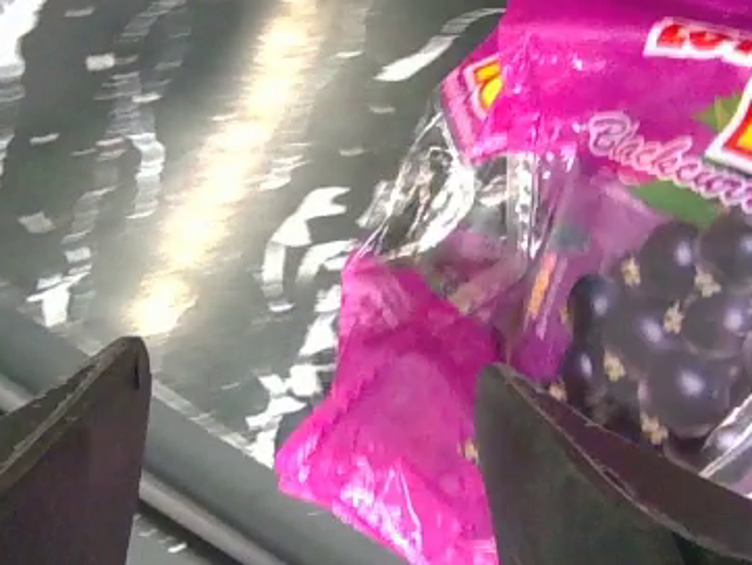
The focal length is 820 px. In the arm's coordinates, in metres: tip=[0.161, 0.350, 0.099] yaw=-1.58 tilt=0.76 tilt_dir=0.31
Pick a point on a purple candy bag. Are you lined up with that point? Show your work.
Purple candy bag: pixel (748, 298)
Spot straight below the gripper: (395, 296)
Offset right in the image ≈ 0.075 m
Offset up in the image ≈ 0.017 m
Image right, in the arm's axes = (cos(yaw), sin(yaw)) = (cos(-1.58), sin(-1.58)) = (-0.009, -1.000)
Image up, in the arm's axes = (-sin(yaw), cos(yaw)) = (1.000, -0.009)
Move = offset right × image right + offset up × image up = 0.075 × (-0.009, -1.000) + 0.017 × (1.000, -0.009) = (0.016, -0.075) m
Target = tip + move = (0.161, 0.350) + (0.016, -0.075) = (0.177, 0.275) m
Length of the move = √(0.016² + (-0.075)²) = 0.077 m
Lined up (within 0.02 m)? 0.077 ≥ 0.02, so no
